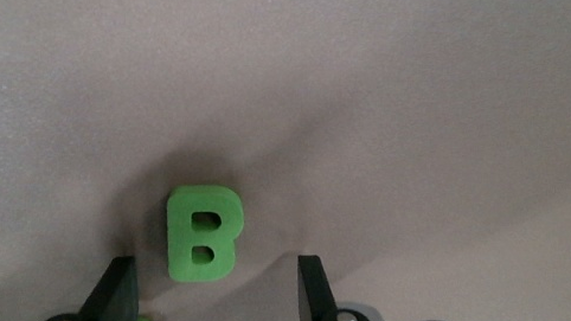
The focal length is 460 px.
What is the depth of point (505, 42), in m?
0.152
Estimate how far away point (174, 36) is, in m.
0.143
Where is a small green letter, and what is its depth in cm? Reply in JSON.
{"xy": [205, 213], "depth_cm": 15.4}
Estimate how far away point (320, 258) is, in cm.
16.3
